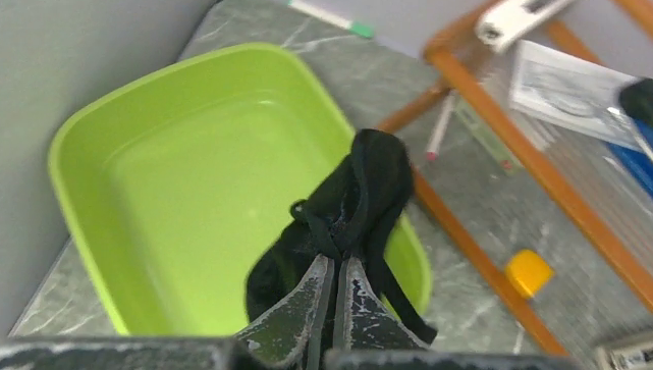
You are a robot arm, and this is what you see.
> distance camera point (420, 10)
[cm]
54.4
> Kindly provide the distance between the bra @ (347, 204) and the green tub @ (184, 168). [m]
0.416
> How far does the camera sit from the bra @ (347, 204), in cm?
15.0
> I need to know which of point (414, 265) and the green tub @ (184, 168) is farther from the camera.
green tub @ (184, 168)
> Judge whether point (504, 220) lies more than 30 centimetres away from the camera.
yes
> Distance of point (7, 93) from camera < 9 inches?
no
